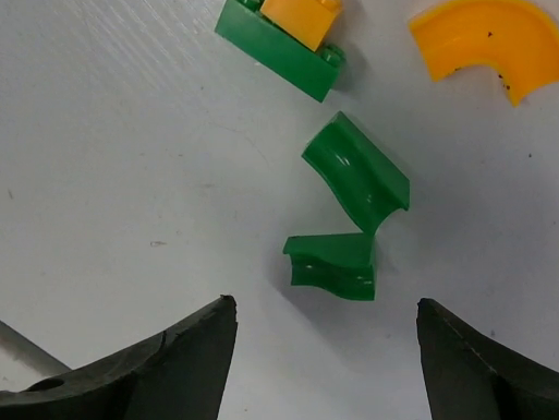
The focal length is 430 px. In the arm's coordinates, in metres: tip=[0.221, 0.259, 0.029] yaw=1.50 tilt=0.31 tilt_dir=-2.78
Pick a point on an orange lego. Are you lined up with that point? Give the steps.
Orange lego: pixel (305, 16)
Where the gripper would land: (327, 298)
Offset right in the picture ≈ -0.002 m
Offset up in the picture ≈ 0.089 m
Picture right, in the arm's axes = (cos(yaw), sin(yaw)) = (cos(1.50), sin(1.50)) = (0.071, 0.997)
Picture up, in the arm's axes = (-sin(yaw), cos(yaw)) = (-0.997, 0.071)
Move = offset right × picture right + offset up × picture up = -0.002 × (0.071, 0.997) + 0.089 × (-0.997, 0.071) = (-0.089, 0.004) m
Target = tip + move = (0.221, 0.259) + (-0.089, 0.004) = (0.132, 0.263) m
Distance to move = √((-0.089)² + 0.004²) = 0.089 m
Lined up (within 0.02 m)? 0.089 ≥ 0.02, so no
